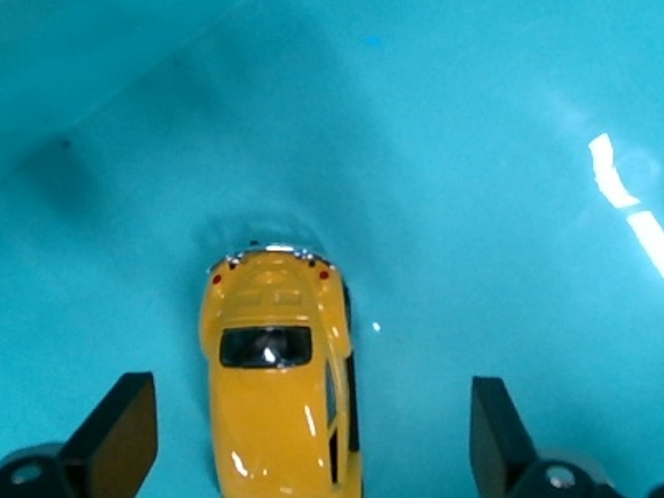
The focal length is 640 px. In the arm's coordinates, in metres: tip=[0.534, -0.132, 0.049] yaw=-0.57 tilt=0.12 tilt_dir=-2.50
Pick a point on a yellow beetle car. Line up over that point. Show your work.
Yellow beetle car: pixel (277, 393)
Spot straight below the gripper: (324, 357)
Gap right in the image ~ -0.014 m
Gap up in the image ~ -0.010 m
Image right, in the arm's axes = (cos(yaw), sin(yaw)) = (cos(-0.57), sin(-0.57)) = (0.842, -0.540)
Image up, in the arm's axes = (-sin(yaw), cos(yaw)) = (0.540, 0.842)
Move = gap right * image right + gap up * image up = -0.014 * (0.842, -0.540) + (-0.010) * (0.540, 0.842) = (-0.017, -0.001) m
Target = tip + move = (0.534, -0.132) + (-0.017, -0.001) = (0.517, -0.133) m
Distance to move = sqrt((-0.017)**2 + (-0.001)**2) = 0.017 m
Lined up before the move (within 0.02 m)? 0.017 < 0.02, so yes
